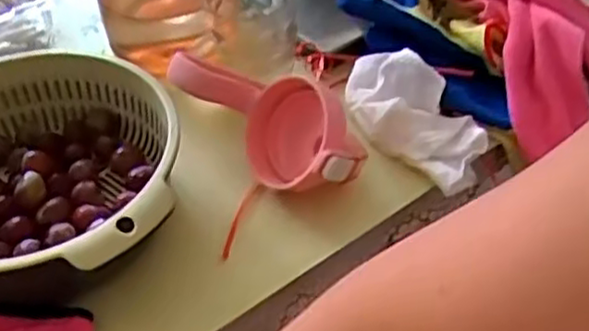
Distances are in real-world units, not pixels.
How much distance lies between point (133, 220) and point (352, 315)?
18.8 centimetres

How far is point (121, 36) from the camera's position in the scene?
0.69 meters

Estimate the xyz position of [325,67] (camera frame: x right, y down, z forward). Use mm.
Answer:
(28, -92, 689)

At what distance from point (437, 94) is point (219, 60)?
18.6cm

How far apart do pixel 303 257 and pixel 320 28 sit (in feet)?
0.92

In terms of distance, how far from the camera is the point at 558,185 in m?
0.27

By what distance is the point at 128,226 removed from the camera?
1.466 ft

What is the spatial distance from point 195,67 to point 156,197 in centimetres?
14.2

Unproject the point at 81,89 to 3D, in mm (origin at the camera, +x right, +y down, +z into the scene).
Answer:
(-180, -64, 605)

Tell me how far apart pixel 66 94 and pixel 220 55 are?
0.14 m

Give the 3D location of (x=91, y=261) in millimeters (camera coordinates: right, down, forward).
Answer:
(-125, 59, 431)

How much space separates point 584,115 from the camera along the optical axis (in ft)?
2.09

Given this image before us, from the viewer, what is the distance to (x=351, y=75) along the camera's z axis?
26.10 inches

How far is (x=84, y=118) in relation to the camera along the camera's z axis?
23.86 inches

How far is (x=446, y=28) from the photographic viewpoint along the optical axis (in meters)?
0.69

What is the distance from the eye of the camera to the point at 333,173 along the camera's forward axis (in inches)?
20.75

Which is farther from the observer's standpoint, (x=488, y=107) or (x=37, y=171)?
(x=488, y=107)

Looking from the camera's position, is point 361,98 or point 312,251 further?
point 361,98

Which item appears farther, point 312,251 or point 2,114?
point 2,114

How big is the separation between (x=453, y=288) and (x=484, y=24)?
1.353ft

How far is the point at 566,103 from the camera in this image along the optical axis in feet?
2.06
